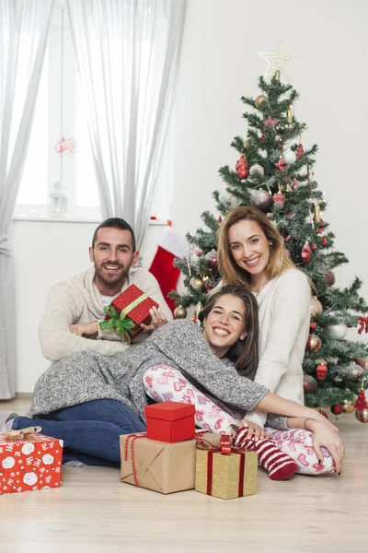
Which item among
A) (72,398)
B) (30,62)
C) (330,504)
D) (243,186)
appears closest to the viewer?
(330,504)

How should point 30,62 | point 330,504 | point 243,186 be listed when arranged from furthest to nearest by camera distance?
1. point 30,62
2. point 243,186
3. point 330,504

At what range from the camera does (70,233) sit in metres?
4.37

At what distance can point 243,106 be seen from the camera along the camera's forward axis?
14.5ft

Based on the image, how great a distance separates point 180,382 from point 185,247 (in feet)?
6.11

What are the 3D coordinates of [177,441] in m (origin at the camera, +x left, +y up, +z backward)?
(0.02, -0.50, -2.15)

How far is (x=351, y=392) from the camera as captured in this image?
3.35m

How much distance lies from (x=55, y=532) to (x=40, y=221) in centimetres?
282

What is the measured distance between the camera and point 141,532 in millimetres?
1775

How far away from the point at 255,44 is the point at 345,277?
156 cm

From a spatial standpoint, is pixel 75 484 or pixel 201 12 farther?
pixel 201 12

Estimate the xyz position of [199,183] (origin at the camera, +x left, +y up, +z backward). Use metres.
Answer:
(-0.10, 0.58, -4.41)

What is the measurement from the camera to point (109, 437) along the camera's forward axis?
7.82ft

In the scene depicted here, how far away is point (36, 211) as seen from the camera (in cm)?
448

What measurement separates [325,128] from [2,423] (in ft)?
8.91

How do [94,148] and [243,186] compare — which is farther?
[94,148]

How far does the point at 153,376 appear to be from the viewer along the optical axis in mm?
2504

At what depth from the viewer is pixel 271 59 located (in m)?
3.70

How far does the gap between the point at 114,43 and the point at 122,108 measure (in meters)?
0.42

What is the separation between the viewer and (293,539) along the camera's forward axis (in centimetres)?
176

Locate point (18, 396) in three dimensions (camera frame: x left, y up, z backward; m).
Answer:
(1.02, -0.74, -4.33)

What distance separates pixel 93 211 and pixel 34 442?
2.55 m

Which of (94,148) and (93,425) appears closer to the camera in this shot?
(93,425)
